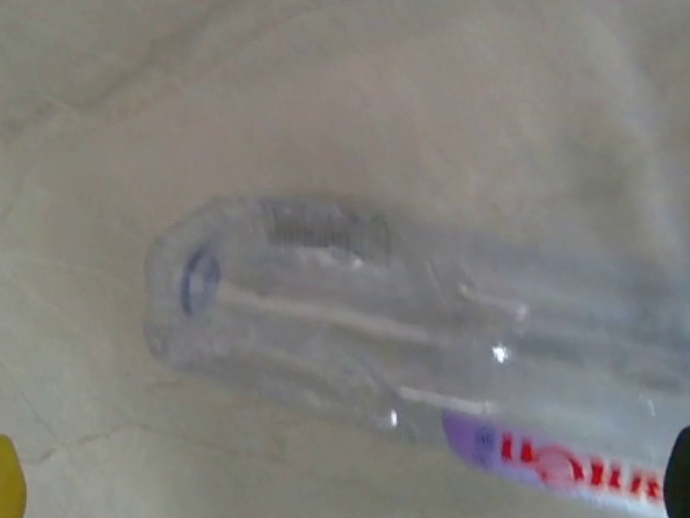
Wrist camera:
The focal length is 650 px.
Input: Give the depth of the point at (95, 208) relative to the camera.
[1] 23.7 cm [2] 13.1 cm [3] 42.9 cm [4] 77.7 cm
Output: [1] 23.7 cm
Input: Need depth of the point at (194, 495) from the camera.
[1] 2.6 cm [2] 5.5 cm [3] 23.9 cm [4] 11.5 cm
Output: [3] 23.9 cm
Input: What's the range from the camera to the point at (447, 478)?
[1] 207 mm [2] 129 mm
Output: [1] 207 mm
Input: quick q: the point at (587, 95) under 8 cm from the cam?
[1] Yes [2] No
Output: [2] No
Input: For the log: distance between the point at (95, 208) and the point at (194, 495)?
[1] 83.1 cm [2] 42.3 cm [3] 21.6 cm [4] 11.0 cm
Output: [4] 11.0 cm
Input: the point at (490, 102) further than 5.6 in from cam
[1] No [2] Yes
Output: [2] Yes
